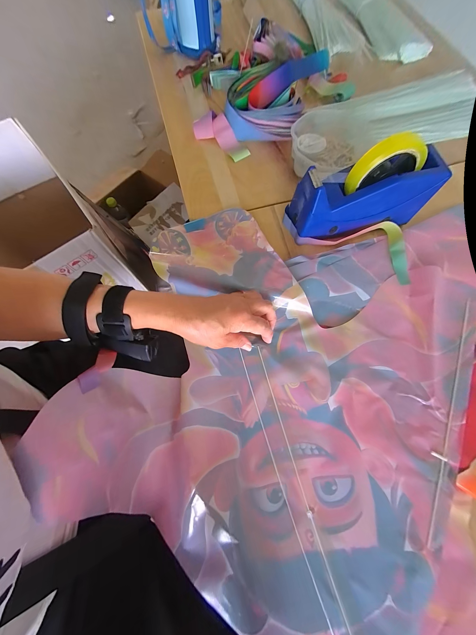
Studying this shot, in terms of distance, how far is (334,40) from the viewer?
520 mm

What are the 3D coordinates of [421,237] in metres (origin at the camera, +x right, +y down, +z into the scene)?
(0.316, -0.137, 0.367)

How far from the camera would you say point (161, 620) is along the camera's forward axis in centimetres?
24.1

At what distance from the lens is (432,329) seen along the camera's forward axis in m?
0.311

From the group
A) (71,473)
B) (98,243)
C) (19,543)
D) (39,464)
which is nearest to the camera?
(19,543)

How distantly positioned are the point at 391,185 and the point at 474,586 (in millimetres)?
485

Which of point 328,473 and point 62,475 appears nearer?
point 62,475

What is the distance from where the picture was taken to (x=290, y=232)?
14.81 inches

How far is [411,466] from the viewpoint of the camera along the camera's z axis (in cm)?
26.1

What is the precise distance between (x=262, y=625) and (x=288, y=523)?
3.74 inches

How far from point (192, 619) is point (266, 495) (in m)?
0.155

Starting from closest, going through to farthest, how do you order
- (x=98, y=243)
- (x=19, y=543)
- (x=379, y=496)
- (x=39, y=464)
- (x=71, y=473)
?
(x=19, y=543) → (x=39, y=464) → (x=71, y=473) → (x=379, y=496) → (x=98, y=243)

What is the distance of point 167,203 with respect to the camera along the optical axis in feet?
2.282

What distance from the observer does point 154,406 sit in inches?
12.37

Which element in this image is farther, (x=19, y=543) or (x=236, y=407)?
(x=236, y=407)

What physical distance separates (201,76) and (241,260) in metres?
0.510

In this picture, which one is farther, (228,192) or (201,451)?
(228,192)

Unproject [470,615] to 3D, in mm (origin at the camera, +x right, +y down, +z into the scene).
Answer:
(248, 319, 229)

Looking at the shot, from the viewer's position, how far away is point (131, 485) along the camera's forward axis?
11.31 inches

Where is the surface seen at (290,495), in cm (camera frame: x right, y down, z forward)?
(6.4, 21.9, 26.3)

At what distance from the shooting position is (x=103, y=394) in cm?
25.6

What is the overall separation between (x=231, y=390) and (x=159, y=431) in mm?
122

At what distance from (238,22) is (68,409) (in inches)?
39.74
